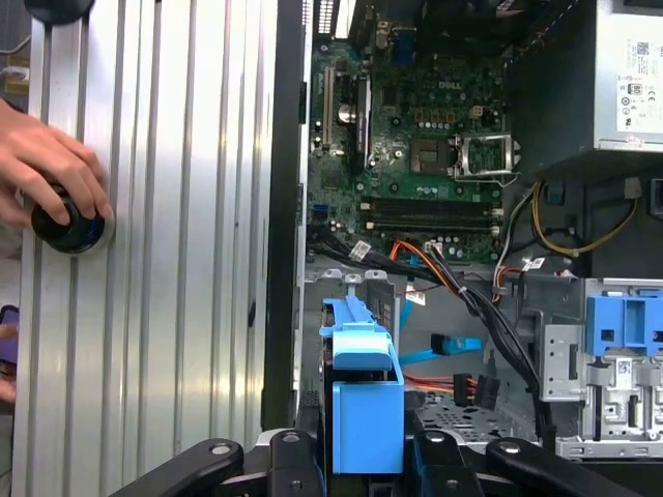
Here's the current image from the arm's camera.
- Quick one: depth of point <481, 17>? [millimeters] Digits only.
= 355
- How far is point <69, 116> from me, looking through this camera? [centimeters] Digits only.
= 45.9
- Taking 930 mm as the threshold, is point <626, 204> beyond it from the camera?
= Nope.
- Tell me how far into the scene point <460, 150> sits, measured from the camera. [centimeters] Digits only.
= 45.9
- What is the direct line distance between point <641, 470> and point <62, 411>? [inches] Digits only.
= 21.9
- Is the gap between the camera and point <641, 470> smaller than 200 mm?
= Nope.
